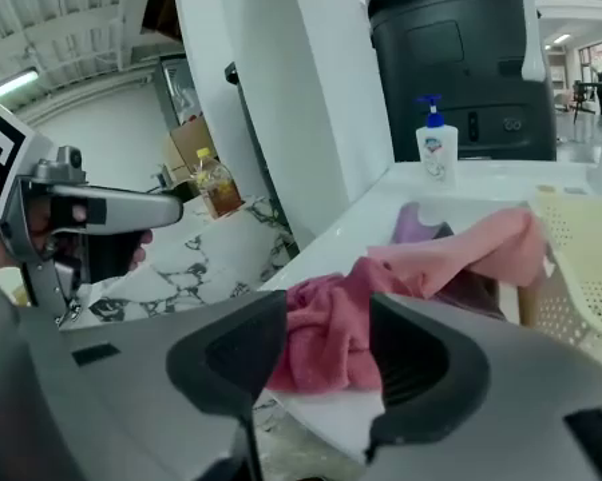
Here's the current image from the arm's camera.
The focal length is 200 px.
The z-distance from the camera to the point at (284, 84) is 11.0 inches.
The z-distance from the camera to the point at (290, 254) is 24.1 inches.
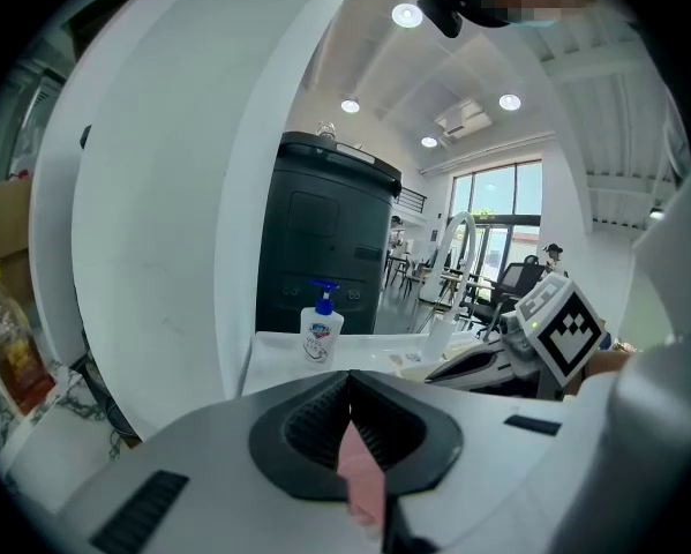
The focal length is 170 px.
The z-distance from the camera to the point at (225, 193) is 4.8 inches.
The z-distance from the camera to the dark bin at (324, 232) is 21.4 inches.
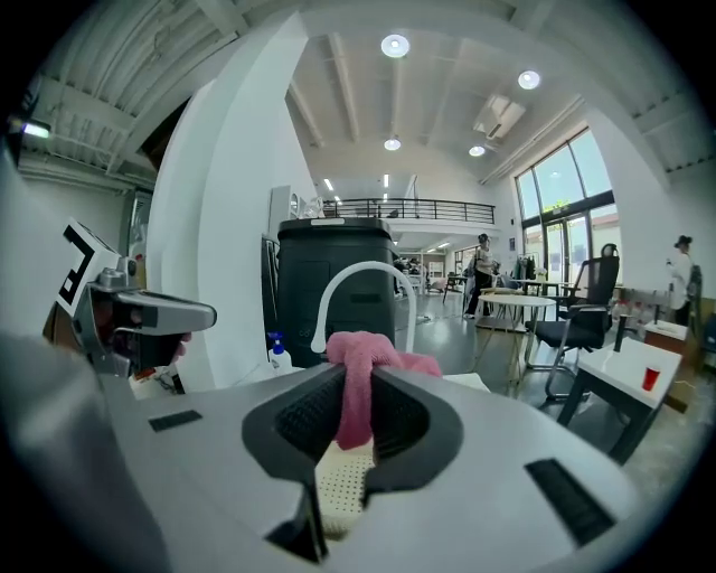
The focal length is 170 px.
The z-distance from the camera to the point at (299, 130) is 159.3 inches.
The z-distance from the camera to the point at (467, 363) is 56.5 inches.
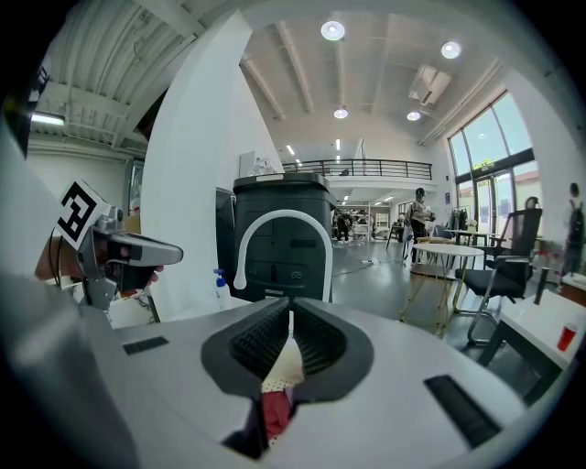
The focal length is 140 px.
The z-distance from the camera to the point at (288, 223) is 25.2 inches.
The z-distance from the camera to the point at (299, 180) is 22.4 inches.
